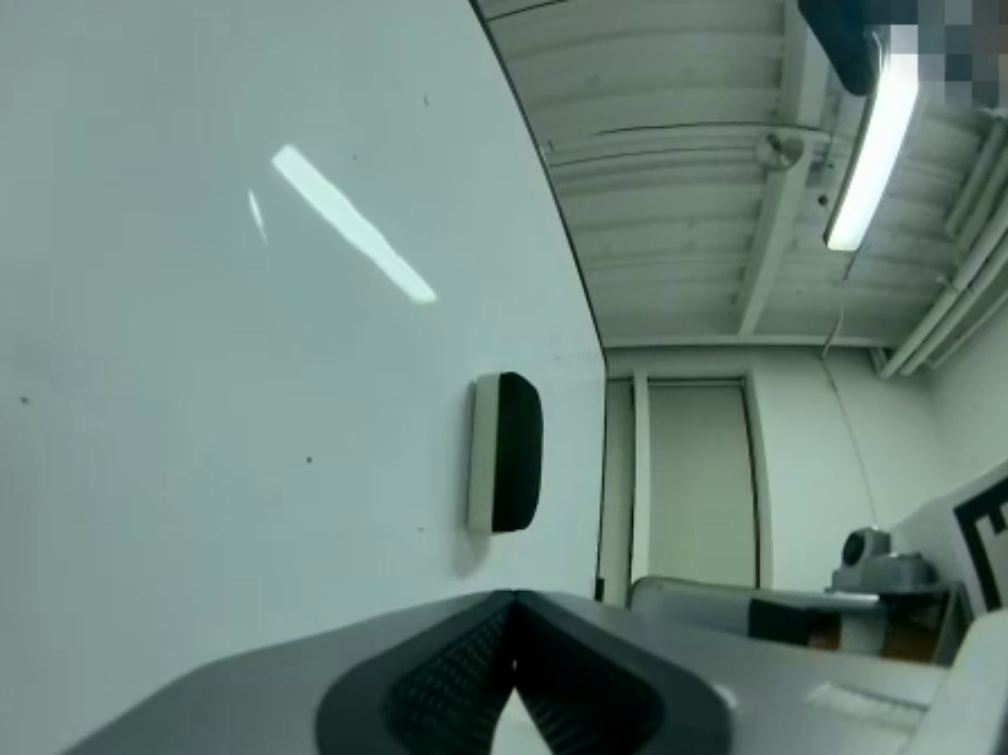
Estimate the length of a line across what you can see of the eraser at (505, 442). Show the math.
True size ≈ 10.6 cm
Endpoints: (502, 534), (509, 371)
Apparent size = √((509 − 502)² + (534 − 371)²) = 163 px
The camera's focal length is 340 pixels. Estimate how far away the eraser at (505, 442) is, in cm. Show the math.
Depth = focal length × true size ÷ apparent size = 340 × 10.6 ÷ 163 = 22.1 cm
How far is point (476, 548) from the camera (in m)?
0.233
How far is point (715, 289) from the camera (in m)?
1.754
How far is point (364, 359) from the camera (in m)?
0.141
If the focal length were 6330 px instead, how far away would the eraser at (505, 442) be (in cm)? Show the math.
Depth = focal length × true size ÷ apparent size = 6330 × 10.6 ÷ 163 = 411.6 cm
